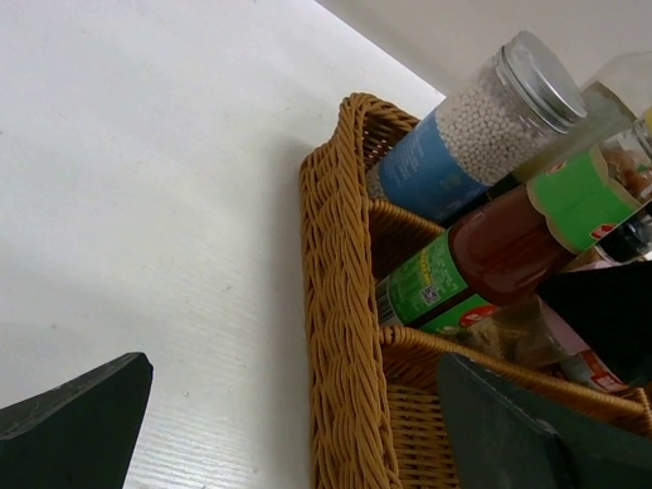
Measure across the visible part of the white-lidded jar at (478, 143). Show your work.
Real span ~ 5.5 cm
Edges: (441, 102), (506, 173)
Span in the image = sqrt((506 - 441)**2 + (173 - 102)**2) = 96 px
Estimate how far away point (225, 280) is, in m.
0.283
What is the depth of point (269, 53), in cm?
41.0
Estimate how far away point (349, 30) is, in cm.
50.4
